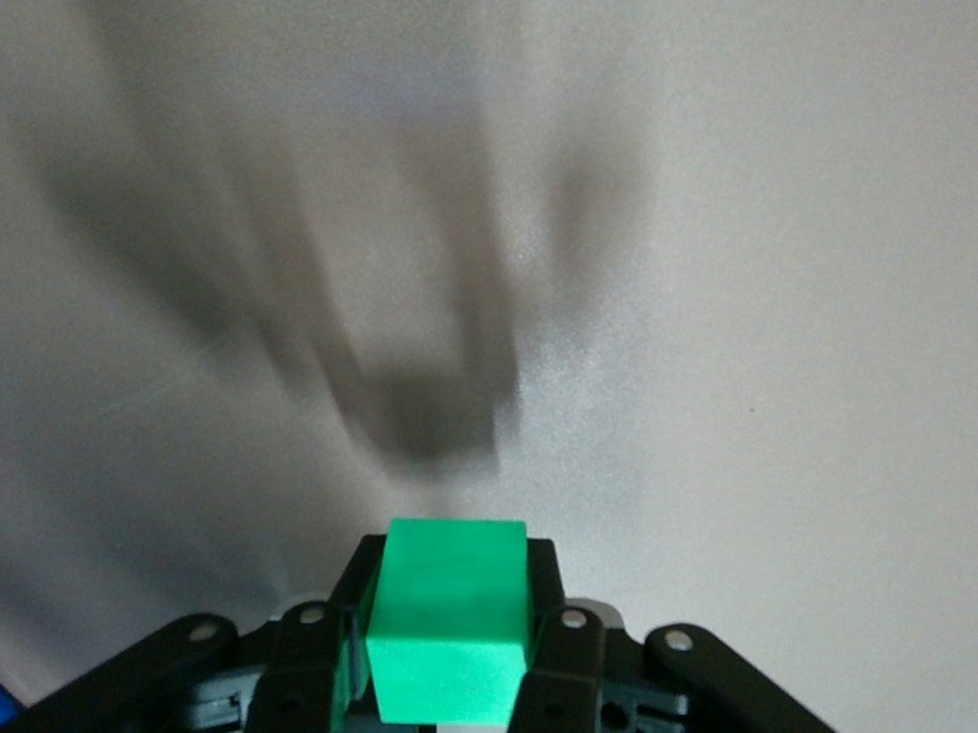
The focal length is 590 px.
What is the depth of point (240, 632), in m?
0.241
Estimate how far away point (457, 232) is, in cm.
15.2
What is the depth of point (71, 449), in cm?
18.9
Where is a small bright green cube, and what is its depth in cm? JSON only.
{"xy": [450, 619], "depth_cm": 12.7}
